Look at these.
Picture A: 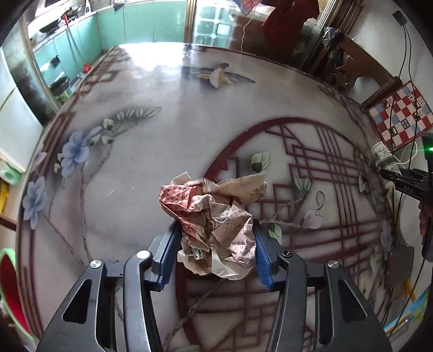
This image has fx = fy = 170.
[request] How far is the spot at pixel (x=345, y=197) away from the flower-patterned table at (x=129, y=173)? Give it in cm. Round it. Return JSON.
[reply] {"estimate_cm": 28}
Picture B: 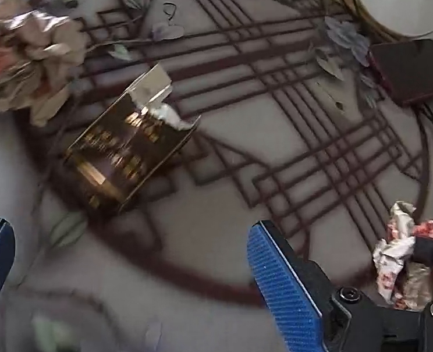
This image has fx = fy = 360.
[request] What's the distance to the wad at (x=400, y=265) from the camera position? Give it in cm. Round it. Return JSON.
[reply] {"estimate_cm": 23}
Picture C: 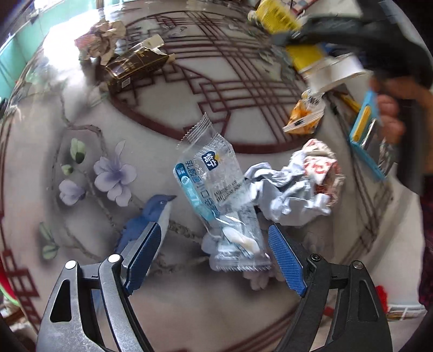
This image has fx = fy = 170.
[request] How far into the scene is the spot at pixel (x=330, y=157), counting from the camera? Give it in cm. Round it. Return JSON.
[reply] {"estimate_cm": 13}
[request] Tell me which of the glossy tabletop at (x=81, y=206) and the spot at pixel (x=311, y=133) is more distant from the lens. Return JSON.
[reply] {"estimate": "spot at pixel (x=311, y=133)"}
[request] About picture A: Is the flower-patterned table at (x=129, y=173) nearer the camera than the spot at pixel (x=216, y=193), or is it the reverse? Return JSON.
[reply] {"estimate": "spot at pixel (x=216, y=193)"}
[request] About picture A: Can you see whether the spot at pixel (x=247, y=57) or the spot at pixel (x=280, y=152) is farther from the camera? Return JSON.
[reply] {"estimate": "spot at pixel (x=247, y=57)"}
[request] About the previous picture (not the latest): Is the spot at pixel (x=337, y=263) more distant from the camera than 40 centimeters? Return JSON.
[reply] {"estimate": false}
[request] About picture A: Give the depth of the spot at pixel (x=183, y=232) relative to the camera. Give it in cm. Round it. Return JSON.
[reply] {"estimate_cm": 10}
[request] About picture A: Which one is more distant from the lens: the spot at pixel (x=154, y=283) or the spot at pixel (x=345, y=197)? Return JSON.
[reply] {"estimate": "spot at pixel (x=345, y=197)"}
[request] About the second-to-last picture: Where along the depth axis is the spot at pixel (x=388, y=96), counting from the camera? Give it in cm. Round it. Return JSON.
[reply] {"estimate_cm": 37}
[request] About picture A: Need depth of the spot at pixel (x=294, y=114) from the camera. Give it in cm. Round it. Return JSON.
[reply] {"estimate_cm": 23}
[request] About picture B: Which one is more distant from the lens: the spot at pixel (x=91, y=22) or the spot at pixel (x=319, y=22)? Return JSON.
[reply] {"estimate": "spot at pixel (x=319, y=22)"}
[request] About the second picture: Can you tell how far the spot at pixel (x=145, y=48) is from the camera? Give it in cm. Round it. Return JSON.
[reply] {"estimate_cm": 28}
